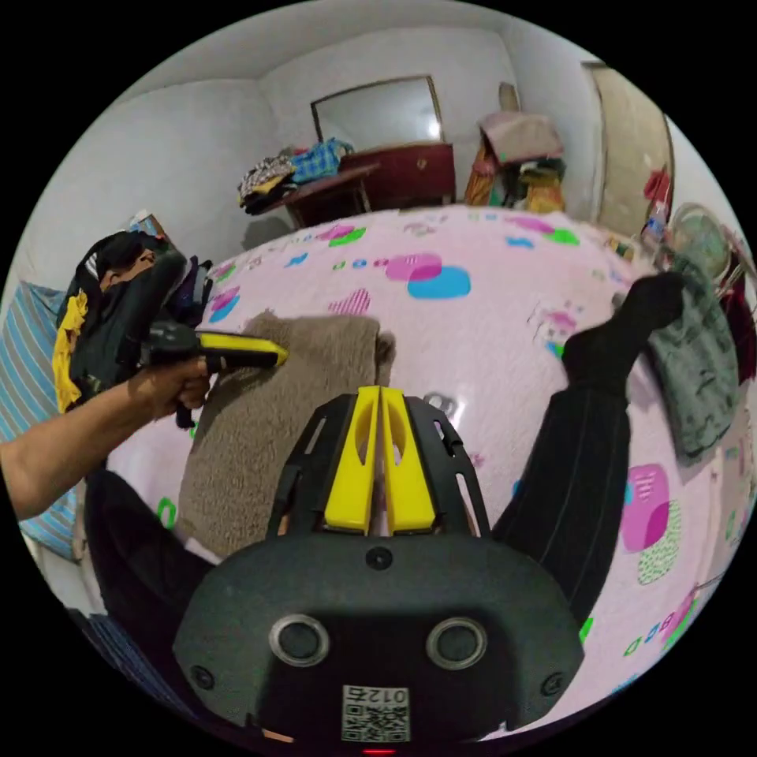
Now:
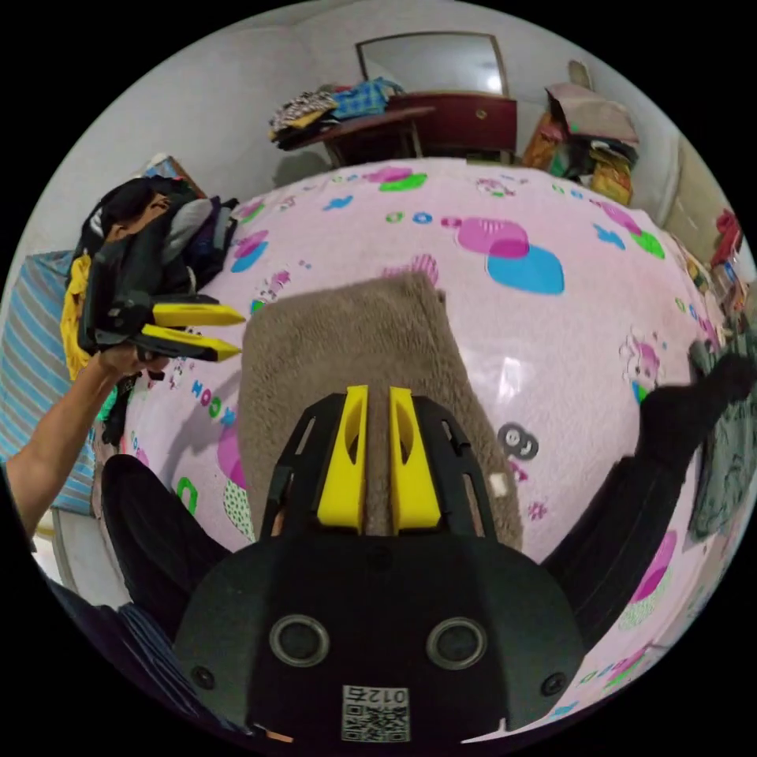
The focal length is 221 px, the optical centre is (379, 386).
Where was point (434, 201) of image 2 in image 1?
[370, 248]
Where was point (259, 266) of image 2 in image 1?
[233, 315]
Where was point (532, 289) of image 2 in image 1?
[443, 297]
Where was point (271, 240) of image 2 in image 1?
[242, 294]
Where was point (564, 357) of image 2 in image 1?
[473, 337]
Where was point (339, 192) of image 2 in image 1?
[297, 251]
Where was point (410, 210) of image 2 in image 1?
[351, 259]
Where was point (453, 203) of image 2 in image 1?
[384, 248]
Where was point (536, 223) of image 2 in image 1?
[451, 249]
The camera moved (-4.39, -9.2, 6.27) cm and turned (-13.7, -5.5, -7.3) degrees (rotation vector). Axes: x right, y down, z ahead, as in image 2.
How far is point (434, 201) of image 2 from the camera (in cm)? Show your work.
Match in image 1: (370, 248)
Lens distortion: too large to triangulate
Depth ≈ 38.3 cm
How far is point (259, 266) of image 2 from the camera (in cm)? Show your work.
Match in image 1: (233, 315)
Lens distortion: too large to triangulate
Depth ≈ 47.1 cm
